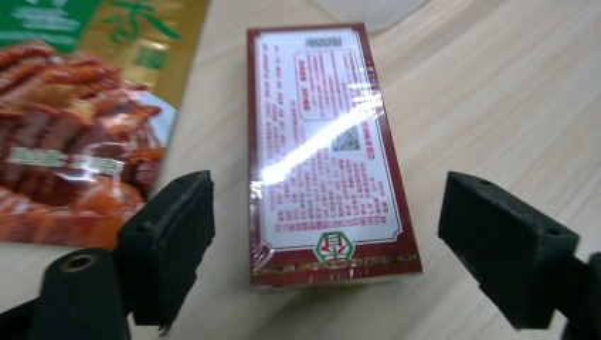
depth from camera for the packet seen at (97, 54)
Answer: roughly 16.3 cm
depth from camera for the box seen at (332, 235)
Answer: roughly 10.8 cm
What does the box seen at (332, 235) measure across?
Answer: roughly 5.7 cm
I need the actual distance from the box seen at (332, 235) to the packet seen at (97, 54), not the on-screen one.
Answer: roughly 15.7 cm
